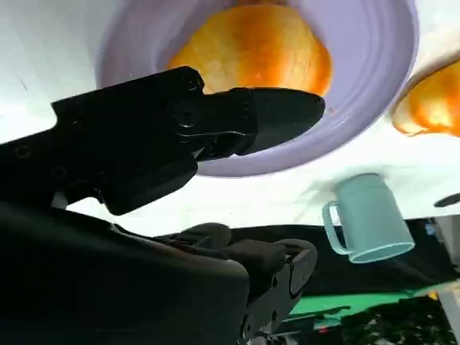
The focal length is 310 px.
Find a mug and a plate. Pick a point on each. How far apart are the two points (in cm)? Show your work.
Mug: at (375, 229), depth: about 36.5 cm
Plate: at (370, 36), depth: about 19.1 cm
Offset across the image: about 15.5 cm
Depth offset = 36.5 - 19.1 = 17.4 cm
Total distance = sqrt(offset across the image^2 + depth offset^2) = sqrt(15.5^2 + 17.4^2) = 23.3 cm
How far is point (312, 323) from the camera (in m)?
1.346
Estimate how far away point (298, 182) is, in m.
0.383
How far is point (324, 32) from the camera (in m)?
0.190
